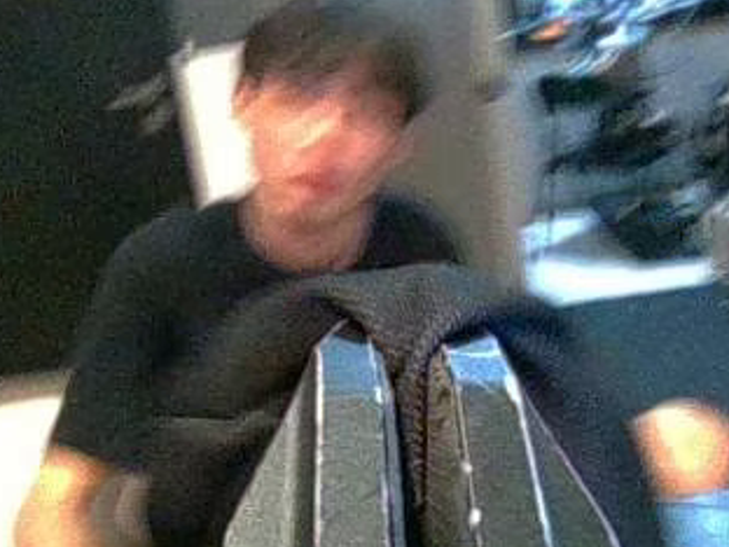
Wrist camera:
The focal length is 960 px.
How far off is the spot at pixel (368,202) from whoever took this picture, in millimetres? Number only.
=> 879
What depth does the camera see the spot at pixel (290,464) at, in millimetres? Number only.
=> 80
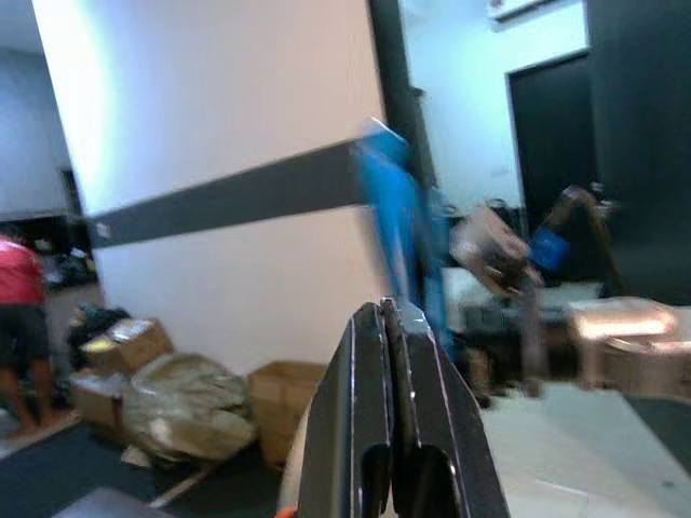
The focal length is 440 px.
How far off is the spot at pixel (554,336) from whoever took this picture, in millimetres? Number only.
=> 286
What depth does the camera see the spot at pixel (524,270) at, in millimetres? Number only.
=> 256
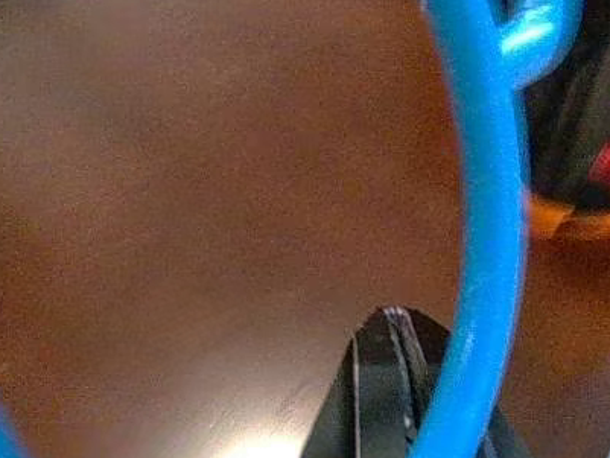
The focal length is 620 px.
How far off is the spot at pixel (484,381) from whoever took this picture, in millimetres? Number only.
=> 64
What depth does the camera see the spot at pixel (406,448) at, in millimetres? Number only.
=> 71
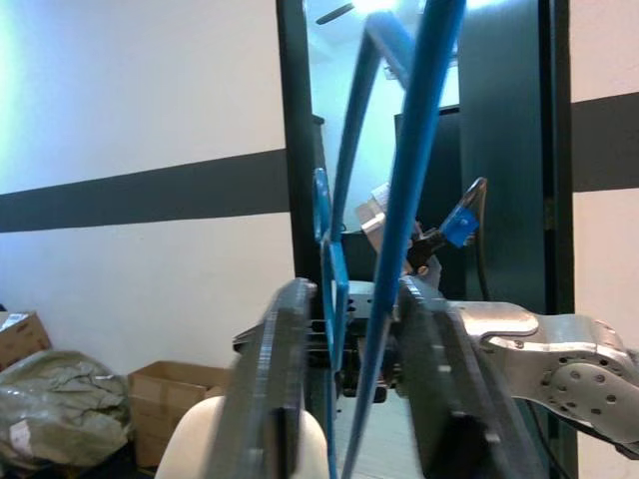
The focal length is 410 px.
How far off is the spot at pixel (450,315) from whoever took this picture, in millimetres? Number only.
=> 83
What depth does the camera see the spot at pixel (543,354) at, in millimetres? Number only.
=> 263
